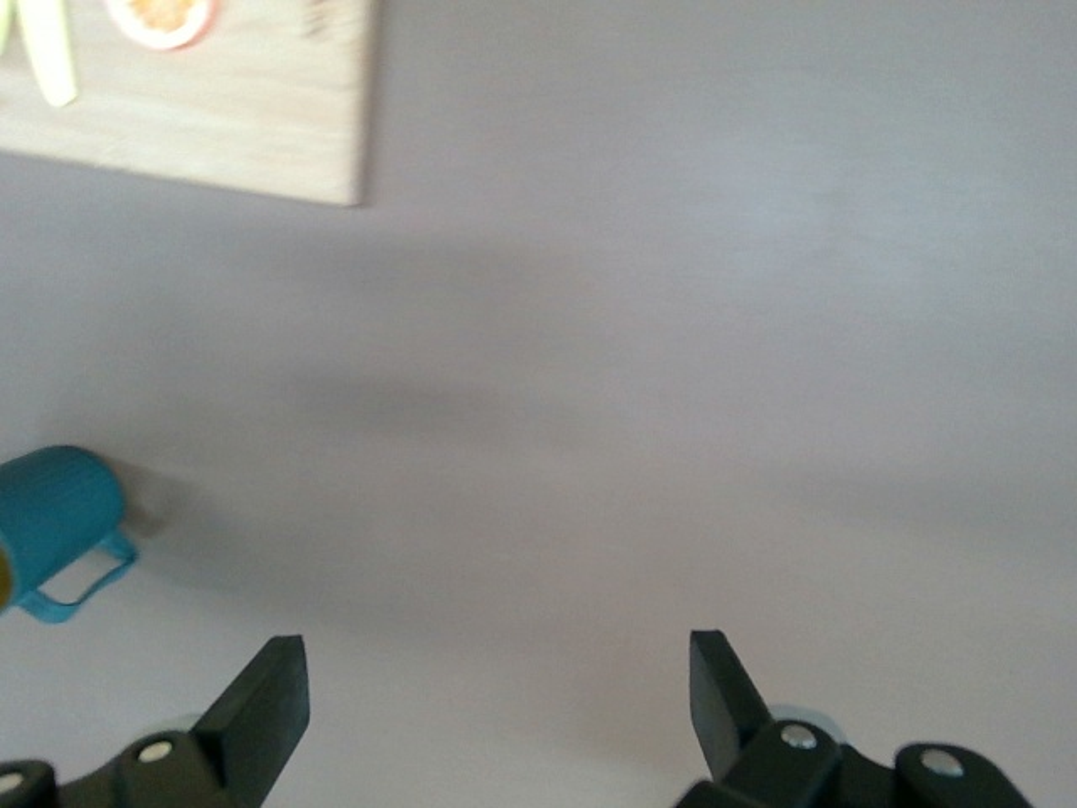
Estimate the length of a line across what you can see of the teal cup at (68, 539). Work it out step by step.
Physical size ≈ 11.3 cm
Endpoints: (68, 446), (68, 618)
Size in the image = 618 − 446 = 172 px
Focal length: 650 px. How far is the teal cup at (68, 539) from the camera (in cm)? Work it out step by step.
Depth = focal length × physical size ÷ size in the image = 650 × 11.3 ÷ 172 = 42.7 cm
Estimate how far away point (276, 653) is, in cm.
13.8
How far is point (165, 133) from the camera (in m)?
0.379
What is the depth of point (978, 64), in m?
0.349
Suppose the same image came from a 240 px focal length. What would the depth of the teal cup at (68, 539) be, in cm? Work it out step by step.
Depth = focal length × physical size ÷ size in the image = 240 × 11.3 ÷ 172 = 15.8 cm
